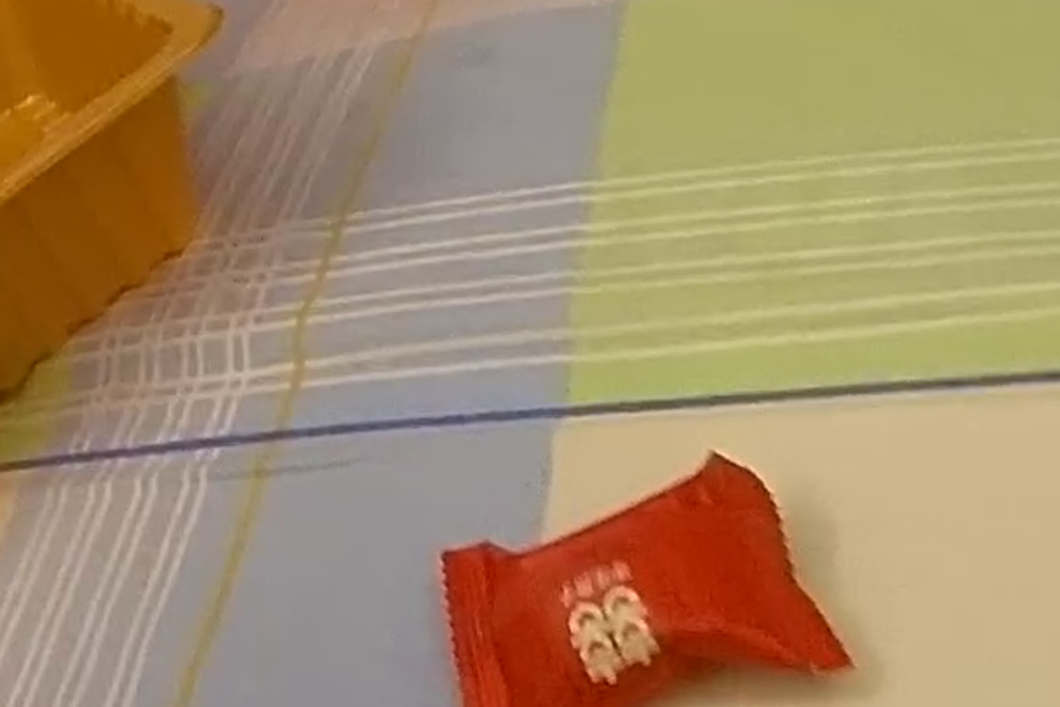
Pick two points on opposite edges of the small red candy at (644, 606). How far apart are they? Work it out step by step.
Actual span ≈ 6.3 cm
Edges: (456, 669), (789, 558)
Apparent span = √((789 - 456)² + (669 - 558)²) = 351 px
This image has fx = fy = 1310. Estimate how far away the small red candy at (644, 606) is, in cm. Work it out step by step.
Depth = focal length × actual span / apparent span = 1310 × 6.3 / 351 = 23.5 cm
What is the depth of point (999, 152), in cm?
29.7
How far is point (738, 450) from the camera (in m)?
0.261
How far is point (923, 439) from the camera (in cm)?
25.0
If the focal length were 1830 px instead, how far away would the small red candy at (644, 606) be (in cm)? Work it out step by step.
Depth = focal length × actual span / apparent span = 1830 × 6.3 / 351 = 32.8 cm
